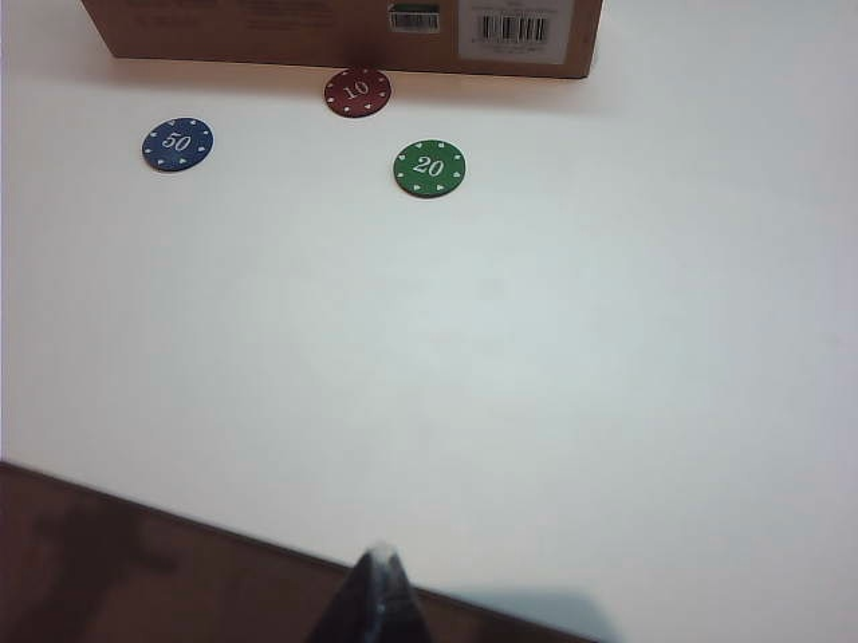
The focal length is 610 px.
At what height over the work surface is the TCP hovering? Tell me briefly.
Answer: The tips are 14.5 centimeters up.
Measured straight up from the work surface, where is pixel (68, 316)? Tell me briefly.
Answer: It's 0.0 centimeters up.
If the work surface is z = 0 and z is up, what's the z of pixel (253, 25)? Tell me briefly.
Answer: Its height is 2.6 centimeters.
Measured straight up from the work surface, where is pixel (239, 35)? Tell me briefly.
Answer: It's 2.0 centimeters up.
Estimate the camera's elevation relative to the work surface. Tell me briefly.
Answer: It's 24.6 centimeters up.
